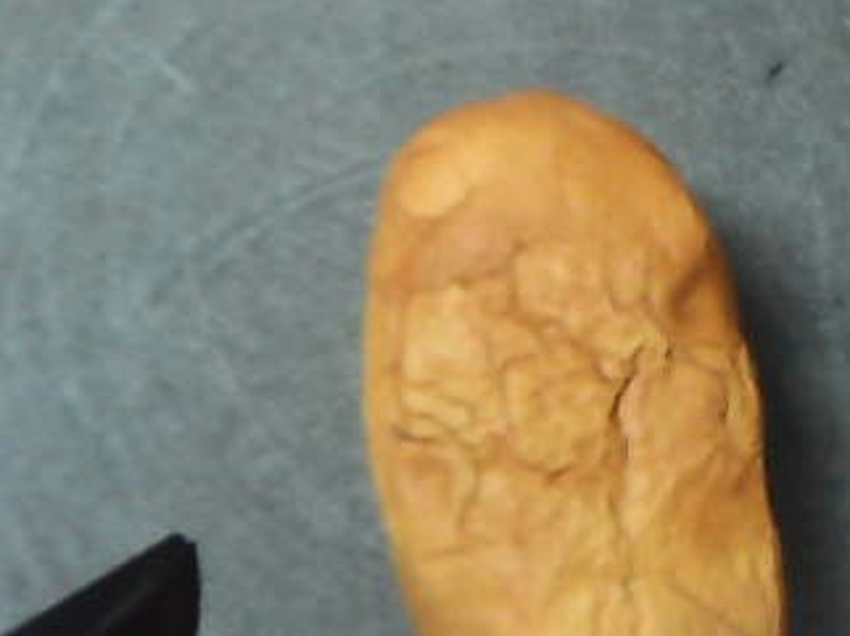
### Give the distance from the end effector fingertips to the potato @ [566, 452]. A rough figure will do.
1 inch

